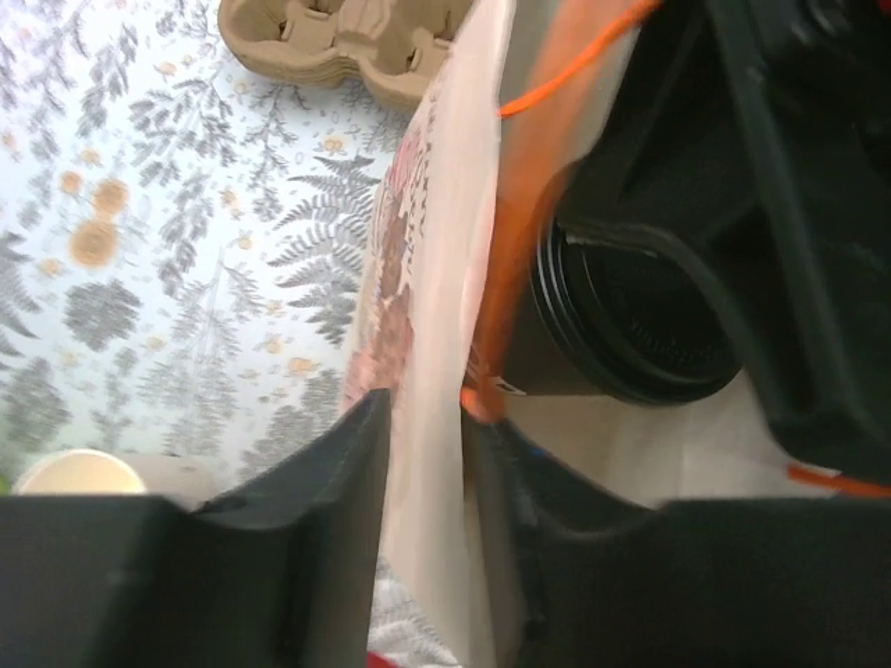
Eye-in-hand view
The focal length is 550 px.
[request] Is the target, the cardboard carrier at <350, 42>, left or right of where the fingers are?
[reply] left
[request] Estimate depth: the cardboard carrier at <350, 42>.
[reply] 39.5 centimeters
